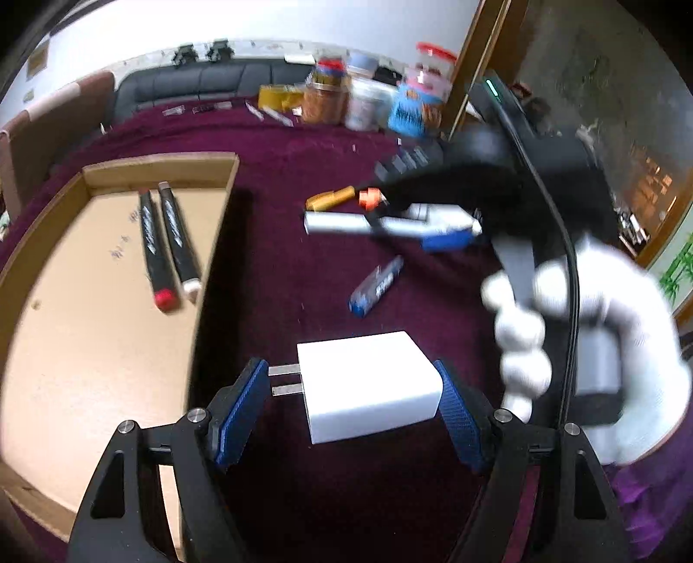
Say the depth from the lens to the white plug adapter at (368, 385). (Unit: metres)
0.100 metres
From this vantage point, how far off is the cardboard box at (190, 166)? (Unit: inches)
7.9 inches
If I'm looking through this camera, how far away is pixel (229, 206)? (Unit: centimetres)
21.6 centimetres
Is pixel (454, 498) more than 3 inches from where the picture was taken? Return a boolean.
True
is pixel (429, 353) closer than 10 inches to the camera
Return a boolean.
True
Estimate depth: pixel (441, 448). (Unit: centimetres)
12.8 centimetres
